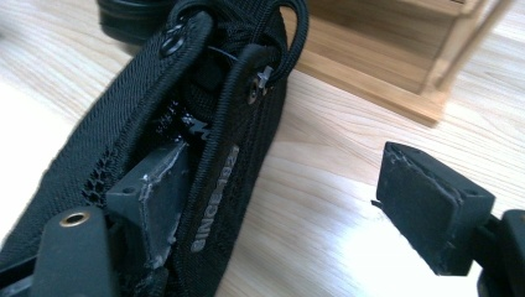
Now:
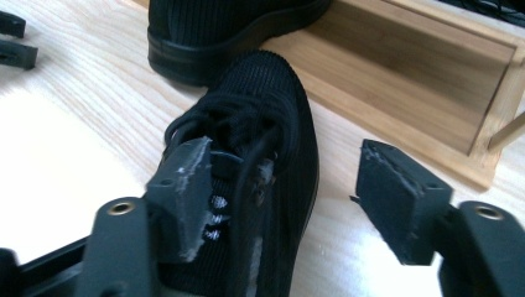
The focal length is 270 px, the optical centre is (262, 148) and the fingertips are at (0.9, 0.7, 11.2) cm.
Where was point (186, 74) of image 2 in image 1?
[137, 34]
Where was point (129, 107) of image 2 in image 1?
[84, 74]
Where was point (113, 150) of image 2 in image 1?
[65, 113]
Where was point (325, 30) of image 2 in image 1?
out of view
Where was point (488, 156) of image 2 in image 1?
[436, 93]
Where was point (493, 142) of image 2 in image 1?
[440, 81]
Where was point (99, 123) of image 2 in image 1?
[52, 90]
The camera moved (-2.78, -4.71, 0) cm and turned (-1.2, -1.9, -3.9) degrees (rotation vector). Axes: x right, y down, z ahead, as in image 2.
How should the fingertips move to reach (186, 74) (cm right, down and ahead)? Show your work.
Match in image 1: (137, 34)
Lens distortion: small
Without the rotation = (137, 34) rotated by (1.2, 1.9, 3.9) degrees = (155, 21)
Shift in y = 21 - 74 = -53 px
Pixels from centre = 21 - 148 = -127 px
Depth = (focal length · move down - pixels from centre · move ahead) / shift = (270 · (-4.71) - (-127) · 0) / (-53) = (-1271.7 - 0) / (-53) = -1271.7 / (-53) = 24.0 cm
Right of the camera = (x - centre x) · depth / focal length = (186 - 262) · 24.0 / 270 = -6.8 cm
Down from the camera = (y - centre y) · depth / focal length = (74 - 148) · 24.0 / 270 = -6.6 cm
From the fingertips = (right, down, depth) - fingertips = (-6.8, -6.6, 24.0) - (0.9, 0.7, 11.2) = (-7.7, -7.3, 12.8) cm
Would the fingertips close on that exact spot? no
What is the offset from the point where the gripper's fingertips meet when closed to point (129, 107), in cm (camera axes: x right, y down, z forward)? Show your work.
Match in image 1: (84, 74)
Lens distortion: small
Without the rotation = (84, 74) rotated by (1.2, 1.9, 3.9) degrees = (101, 58)
Shift in y = 58 - 107 = -49 px
Pixels from centre = 58 - 148 = -90 px
Depth = (focal length · move down - pixels from centre · move ahead) / shift = (270 · (-4.71) - (-90) · 0) / (-49) = (-1271.7 - 0) / (-49) = -1271.7 / (-49) = 26.0 cm
Right of the camera = (x - centre x) · depth / focal length = (129 - 262) · 26.0 / 270 = -12.8 cm
Down from the camera = (y - centre y) · depth / focal length = (107 - 148) · 26.0 / 270 = -3.9 cm
From the fingertips = (right, down, depth) - fingertips = (-12.8, -3.9, 26.0) - (0.9, 0.7, 11.2) = (-13.7, -4.6, 14.8) cm
Would the fingertips close on that exact spot? no
